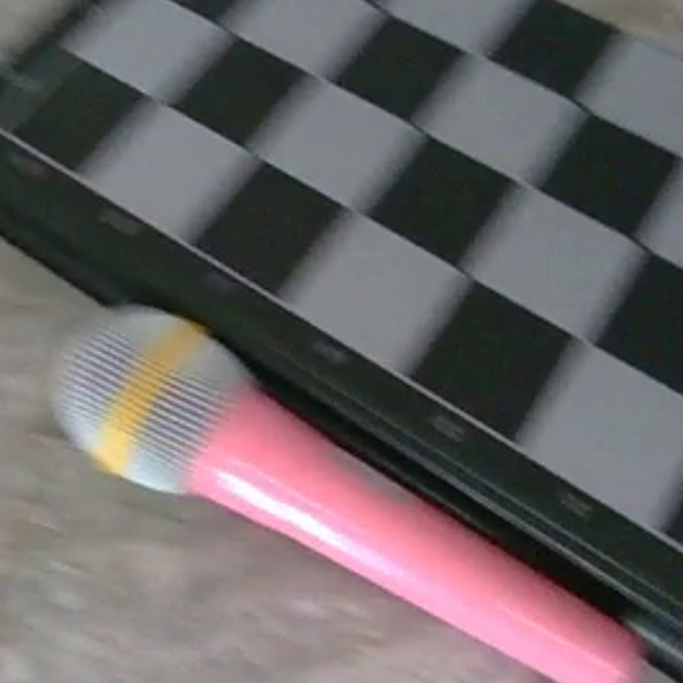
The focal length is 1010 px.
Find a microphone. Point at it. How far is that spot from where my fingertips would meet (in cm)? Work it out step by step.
Where the fingertips would meet: at (243, 627), depth ≈ 9.3 cm
Microphone: at (157, 401), depth ≈ 28.0 cm
Forward = object depth - fingertip depth = 28.0 - 9.3 = 18.7 cm
Right of the fingertips ≈ -2.2 cm
Down from the fingertips ≈ 0.8 cm
Straight-line distance = sqrt(forward^2 + right^2 + down^2) = sqrt(18.7^2 + (-2.2)^2 + 0.8^2) = 18.8 cm
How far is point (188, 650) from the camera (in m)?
0.292
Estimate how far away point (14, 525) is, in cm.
31.2
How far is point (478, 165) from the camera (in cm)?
32.7
